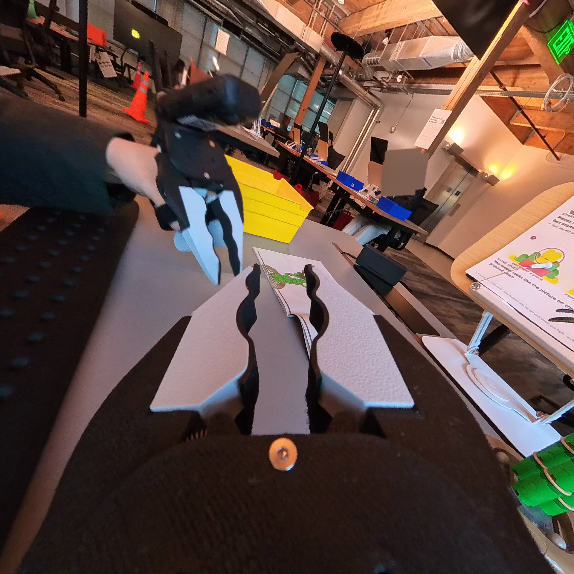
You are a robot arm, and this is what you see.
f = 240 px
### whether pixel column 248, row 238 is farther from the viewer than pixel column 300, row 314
yep

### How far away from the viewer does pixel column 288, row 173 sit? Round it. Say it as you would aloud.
four hundred forty-five centimetres

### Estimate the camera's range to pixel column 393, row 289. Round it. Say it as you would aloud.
sixty-five centimetres

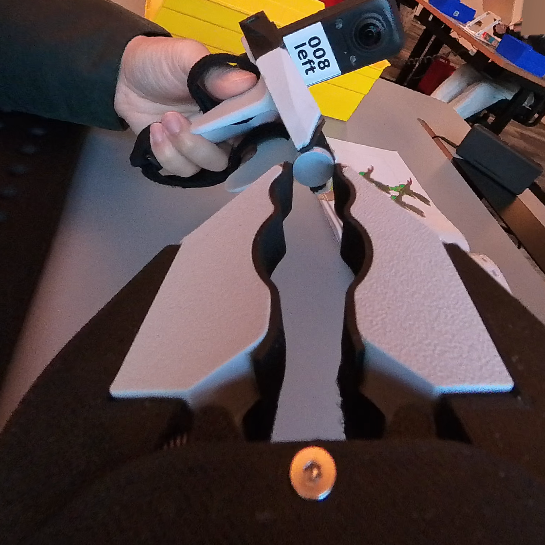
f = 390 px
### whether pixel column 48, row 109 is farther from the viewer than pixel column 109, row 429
yep

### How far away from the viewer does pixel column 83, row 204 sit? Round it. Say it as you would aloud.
twenty-nine centimetres

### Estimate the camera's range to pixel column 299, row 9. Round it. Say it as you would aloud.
fifty-seven centimetres

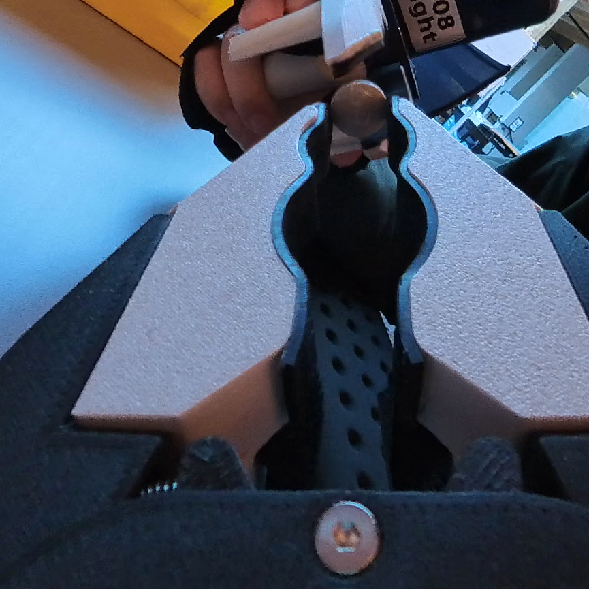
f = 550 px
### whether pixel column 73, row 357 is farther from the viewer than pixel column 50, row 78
nope

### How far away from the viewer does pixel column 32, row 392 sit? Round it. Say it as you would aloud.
eight centimetres

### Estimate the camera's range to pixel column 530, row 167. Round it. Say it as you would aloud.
forty-one centimetres

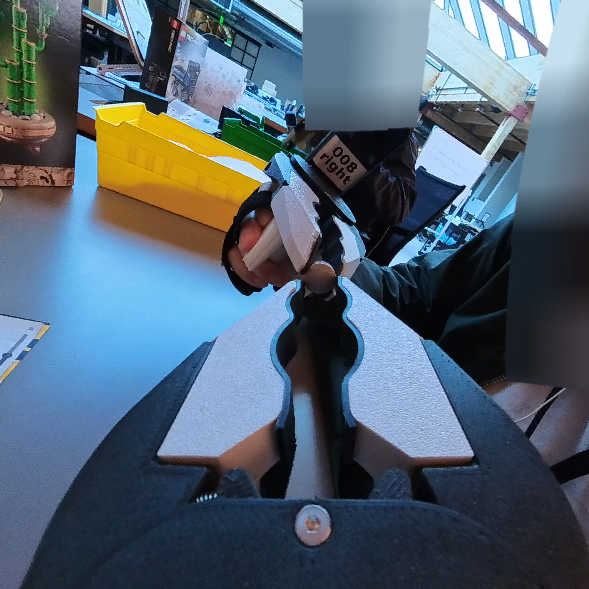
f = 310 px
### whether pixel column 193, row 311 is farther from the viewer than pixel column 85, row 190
nope

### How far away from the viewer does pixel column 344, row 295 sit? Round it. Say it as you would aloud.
twelve centimetres

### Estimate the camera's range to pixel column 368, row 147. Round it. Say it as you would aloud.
twenty-five centimetres

